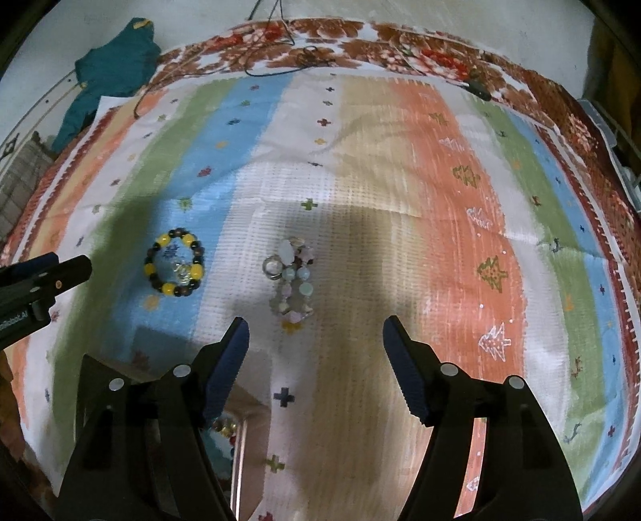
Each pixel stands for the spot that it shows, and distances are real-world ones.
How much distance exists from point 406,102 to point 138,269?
1.520 feet

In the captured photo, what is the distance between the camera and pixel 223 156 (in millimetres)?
283

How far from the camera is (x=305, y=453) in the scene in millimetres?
139

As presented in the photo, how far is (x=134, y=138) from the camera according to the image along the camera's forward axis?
334mm

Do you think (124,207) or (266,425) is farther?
(124,207)

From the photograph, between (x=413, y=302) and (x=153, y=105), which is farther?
(x=153, y=105)

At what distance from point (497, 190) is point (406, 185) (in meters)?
0.141

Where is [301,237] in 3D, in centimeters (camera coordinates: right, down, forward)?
(-1.7, -2.2, 22.1)

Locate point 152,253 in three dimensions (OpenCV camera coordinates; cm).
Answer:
(-17.9, -0.9, 22.0)

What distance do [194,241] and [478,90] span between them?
668 millimetres

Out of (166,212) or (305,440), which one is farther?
(166,212)

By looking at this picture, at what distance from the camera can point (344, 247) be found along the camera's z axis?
0.705ft

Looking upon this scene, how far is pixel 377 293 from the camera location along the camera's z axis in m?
0.196

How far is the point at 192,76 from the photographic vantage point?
17.61 inches

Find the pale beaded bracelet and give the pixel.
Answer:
(291, 283)

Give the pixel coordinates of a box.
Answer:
[241, 439]

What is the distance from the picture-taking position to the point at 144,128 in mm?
346

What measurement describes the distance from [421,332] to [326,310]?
79mm

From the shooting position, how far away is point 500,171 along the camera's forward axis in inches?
10.71
